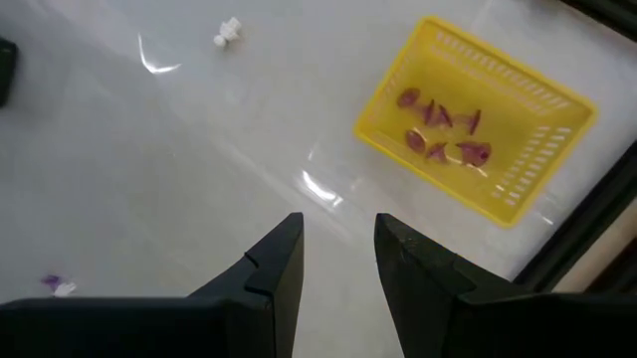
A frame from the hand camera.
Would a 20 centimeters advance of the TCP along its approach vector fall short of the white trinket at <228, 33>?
yes

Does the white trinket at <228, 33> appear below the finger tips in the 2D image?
no

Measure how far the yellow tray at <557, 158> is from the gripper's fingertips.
22.7 centimeters

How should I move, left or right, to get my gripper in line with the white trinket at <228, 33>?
left

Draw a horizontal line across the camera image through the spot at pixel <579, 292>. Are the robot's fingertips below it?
no

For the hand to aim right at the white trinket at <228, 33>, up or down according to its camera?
up

